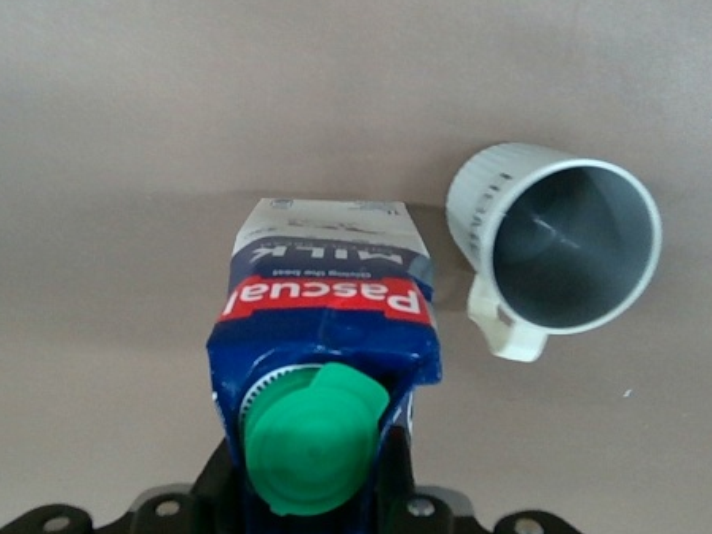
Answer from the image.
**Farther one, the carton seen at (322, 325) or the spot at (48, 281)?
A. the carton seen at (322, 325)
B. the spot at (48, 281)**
B. the spot at (48, 281)

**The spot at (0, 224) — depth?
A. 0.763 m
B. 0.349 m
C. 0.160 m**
B. 0.349 m

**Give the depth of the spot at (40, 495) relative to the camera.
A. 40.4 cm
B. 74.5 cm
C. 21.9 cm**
A. 40.4 cm

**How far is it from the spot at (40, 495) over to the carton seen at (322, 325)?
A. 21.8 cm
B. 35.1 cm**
B. 35.1 cm

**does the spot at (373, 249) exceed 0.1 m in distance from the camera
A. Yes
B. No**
A. Yes

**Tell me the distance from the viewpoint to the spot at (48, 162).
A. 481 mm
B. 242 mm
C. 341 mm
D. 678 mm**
C. 341 mm

